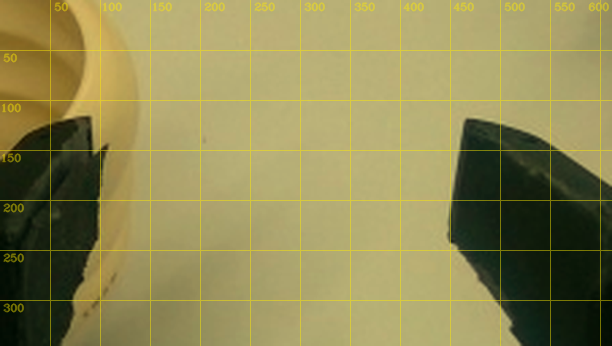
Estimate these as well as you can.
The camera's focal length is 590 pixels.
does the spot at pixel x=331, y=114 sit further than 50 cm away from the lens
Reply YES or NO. NO
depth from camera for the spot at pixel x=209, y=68 approx. 27.3 cm
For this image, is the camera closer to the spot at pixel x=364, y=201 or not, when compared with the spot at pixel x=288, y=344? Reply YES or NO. NO
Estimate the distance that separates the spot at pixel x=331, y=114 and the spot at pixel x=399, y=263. approx. 7.5 cm
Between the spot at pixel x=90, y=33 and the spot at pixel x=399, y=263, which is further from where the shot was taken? the spot at pixel x=399, y=263
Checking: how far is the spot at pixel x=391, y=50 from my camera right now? approx. 31.4 cm
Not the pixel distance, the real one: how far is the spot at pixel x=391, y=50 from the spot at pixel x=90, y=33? approx. 20.2 cm
